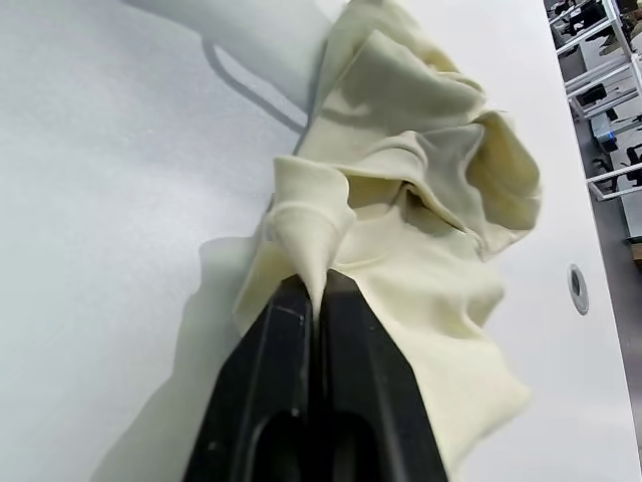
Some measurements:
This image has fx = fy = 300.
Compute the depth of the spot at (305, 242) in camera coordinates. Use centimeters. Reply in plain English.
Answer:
In this image, the depth of the spot at (305, 242) is roughly 8.7 cm.
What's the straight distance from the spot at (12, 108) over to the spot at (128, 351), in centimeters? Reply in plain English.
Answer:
From the spot at (12, 108) to the spot at (128, 351) it is 7.8 cm.
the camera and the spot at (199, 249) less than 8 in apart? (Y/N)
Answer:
Y.
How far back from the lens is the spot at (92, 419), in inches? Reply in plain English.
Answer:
From where the picture was taken, the spot at (92, 419) is about 3.3 in away.
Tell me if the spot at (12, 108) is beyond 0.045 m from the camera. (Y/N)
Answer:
Y.
